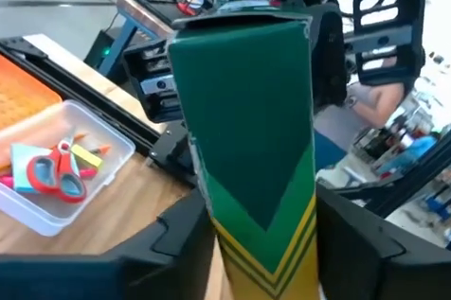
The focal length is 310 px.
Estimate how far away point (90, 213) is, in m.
0.405
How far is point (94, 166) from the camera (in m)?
0.460
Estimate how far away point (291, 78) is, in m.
0.066
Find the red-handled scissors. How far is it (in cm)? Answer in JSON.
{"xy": [55, 181], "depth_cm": 36.0}
